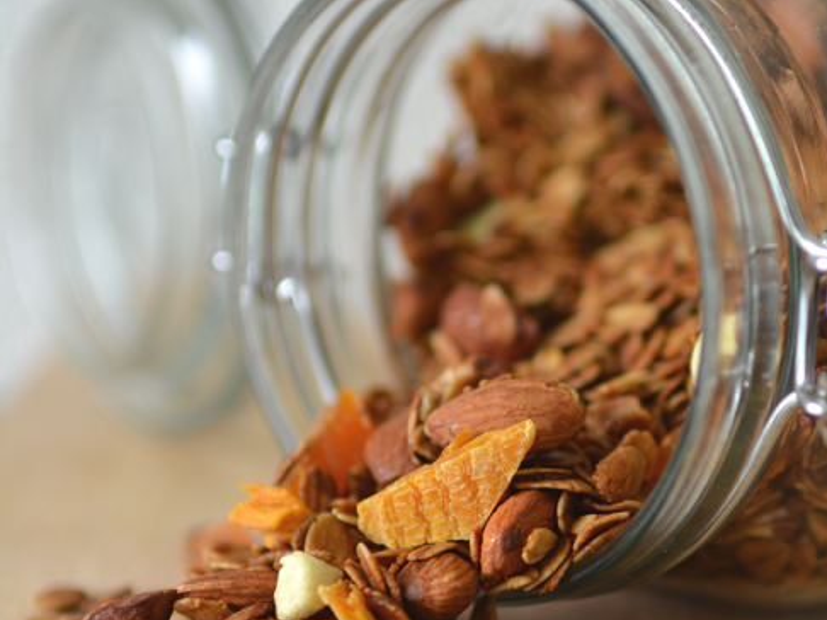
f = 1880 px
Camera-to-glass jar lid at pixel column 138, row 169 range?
432 mm
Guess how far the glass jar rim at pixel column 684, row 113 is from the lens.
248 mm
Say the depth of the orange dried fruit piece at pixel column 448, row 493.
264 mm
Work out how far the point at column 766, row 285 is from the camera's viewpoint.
248 mm
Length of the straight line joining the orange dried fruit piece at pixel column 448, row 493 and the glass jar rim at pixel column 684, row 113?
62 mm
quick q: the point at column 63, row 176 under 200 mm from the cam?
no
